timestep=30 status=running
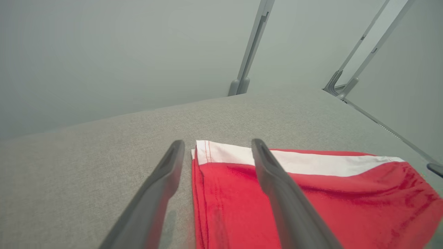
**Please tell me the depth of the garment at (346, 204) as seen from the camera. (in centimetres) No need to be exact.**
~21 cm

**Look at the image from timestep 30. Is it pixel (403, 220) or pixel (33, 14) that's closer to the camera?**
pixel (403, 220)

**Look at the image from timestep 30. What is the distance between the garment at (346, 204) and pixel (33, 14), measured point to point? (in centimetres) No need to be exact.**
~61 cm

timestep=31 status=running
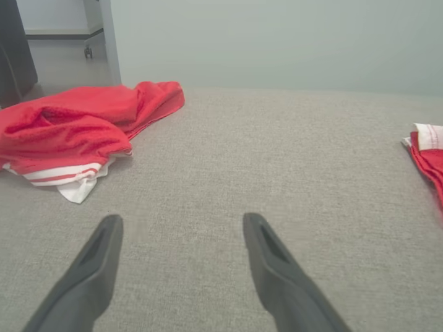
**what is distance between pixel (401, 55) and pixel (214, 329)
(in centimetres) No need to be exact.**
~78 cm

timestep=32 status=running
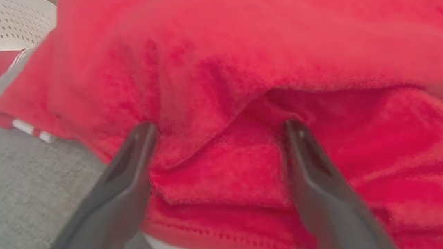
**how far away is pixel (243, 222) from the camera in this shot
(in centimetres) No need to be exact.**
~11 cm

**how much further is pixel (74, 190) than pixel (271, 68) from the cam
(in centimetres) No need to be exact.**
~4 cm

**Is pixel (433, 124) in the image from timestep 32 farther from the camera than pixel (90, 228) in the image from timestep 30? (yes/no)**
no

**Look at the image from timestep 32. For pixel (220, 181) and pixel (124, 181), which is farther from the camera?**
pixel (220, 181)

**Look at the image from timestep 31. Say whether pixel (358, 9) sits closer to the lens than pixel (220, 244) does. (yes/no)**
no

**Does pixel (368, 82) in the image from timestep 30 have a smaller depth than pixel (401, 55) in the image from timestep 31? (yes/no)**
no

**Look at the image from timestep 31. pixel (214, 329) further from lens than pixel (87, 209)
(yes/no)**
no

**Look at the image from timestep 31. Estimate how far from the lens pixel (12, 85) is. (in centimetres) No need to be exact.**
~134 cm

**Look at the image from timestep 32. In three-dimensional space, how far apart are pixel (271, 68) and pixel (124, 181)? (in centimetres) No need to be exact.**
~5 cm

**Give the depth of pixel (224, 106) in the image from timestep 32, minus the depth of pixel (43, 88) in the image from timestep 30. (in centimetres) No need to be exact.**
-30 cm

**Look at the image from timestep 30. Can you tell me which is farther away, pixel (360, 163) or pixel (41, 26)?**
pixel (41, 26)

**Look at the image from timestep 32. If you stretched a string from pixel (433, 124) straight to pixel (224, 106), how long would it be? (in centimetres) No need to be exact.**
~6 cm

